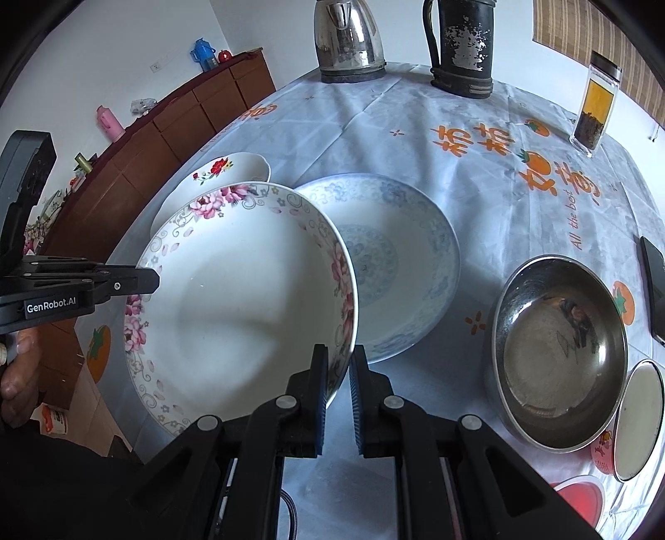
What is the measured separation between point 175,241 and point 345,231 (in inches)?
5.83

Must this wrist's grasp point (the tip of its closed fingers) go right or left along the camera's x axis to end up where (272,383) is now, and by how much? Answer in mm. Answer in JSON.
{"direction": "left", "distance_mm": 38}

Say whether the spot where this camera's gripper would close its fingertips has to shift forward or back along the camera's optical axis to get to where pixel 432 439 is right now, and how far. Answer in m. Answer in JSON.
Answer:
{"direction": "back", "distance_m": 0.072}

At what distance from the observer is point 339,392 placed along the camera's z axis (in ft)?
0.568

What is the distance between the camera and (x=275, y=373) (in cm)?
14.3

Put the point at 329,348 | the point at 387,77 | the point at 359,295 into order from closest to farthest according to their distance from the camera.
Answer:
the point at 329,348
the point at 359,295
the point at 387,77

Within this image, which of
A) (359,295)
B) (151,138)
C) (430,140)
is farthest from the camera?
(151,138)

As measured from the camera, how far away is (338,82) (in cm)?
44.2

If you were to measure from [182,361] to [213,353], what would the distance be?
0.090 ft

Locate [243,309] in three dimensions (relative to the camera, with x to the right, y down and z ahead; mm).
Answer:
(-60, 16, 161)

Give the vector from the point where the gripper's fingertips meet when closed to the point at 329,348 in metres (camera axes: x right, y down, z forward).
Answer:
(-0.004, -0.004, 0.002)

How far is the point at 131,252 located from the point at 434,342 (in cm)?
42.6

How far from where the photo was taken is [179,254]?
16.8 cm

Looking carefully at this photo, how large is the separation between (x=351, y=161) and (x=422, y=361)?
0.790ft

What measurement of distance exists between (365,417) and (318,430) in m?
0.015

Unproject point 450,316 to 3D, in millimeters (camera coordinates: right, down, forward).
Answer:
(89, 24, 182)

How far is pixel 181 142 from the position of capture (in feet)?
4.771

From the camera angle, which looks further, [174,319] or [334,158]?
[334,158]

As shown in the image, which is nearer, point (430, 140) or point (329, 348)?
point (329, 348)

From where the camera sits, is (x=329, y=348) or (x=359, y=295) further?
(x=359, y=295)

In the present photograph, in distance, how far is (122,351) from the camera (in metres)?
0.226

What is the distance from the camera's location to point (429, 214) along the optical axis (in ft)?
0.647

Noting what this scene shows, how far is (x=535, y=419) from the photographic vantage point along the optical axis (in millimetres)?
107

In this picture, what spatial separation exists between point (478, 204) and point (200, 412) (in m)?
0.303

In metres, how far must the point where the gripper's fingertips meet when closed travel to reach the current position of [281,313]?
0.048

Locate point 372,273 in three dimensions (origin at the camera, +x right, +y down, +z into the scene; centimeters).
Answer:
(3.1, -1.0, 20.7)

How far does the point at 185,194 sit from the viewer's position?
30.0 centimetres
